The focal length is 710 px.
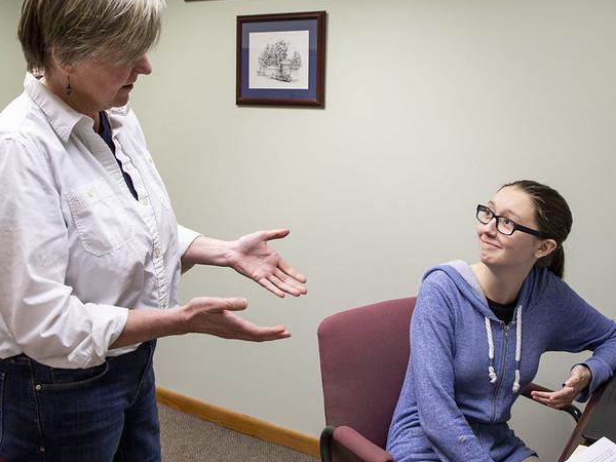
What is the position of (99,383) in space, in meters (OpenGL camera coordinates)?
(-0.40, -0.30, -1.40)

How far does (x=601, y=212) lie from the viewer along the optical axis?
7.48ft

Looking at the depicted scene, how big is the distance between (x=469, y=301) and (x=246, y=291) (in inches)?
57.1

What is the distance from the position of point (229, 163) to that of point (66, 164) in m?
1.75

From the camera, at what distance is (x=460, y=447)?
1.64m

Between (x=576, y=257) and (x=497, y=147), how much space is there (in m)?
0.45

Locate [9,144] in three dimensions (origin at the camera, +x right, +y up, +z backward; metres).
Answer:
(-0.51, 0.15, -1.23)

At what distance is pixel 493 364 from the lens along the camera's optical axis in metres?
1.80

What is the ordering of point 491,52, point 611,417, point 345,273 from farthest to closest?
1. point 345,273
2. point 491,52
3. point 611,417

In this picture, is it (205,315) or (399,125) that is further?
(399,125)

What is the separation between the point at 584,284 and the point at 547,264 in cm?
44

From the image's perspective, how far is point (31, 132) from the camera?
1.26m

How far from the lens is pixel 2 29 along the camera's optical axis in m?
3.14

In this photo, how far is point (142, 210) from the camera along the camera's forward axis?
1.42 m

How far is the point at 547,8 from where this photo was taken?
227cm

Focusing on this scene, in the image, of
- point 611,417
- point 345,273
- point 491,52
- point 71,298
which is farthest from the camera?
point 345,273

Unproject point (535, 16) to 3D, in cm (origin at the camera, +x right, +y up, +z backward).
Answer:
(74, 69, -230)

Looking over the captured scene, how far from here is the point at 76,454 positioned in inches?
55.2

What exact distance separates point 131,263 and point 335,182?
152 centimetres

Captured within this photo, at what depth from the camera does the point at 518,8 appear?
232 centimetres

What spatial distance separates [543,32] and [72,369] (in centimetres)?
177

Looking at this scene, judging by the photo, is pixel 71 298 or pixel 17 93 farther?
pixel 17 93

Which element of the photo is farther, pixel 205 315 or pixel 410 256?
pixel 410 256
